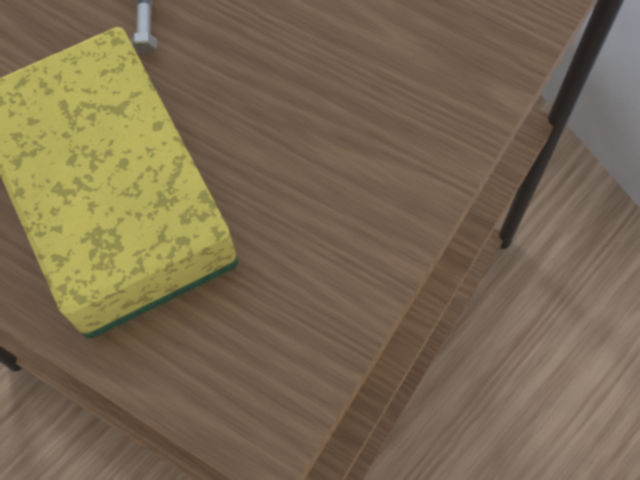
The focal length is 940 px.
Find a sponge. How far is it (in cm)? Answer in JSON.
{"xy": [106, 185], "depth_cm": 32.6}
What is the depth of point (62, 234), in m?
0.319
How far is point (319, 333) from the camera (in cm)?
34.0
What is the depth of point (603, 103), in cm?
76.2
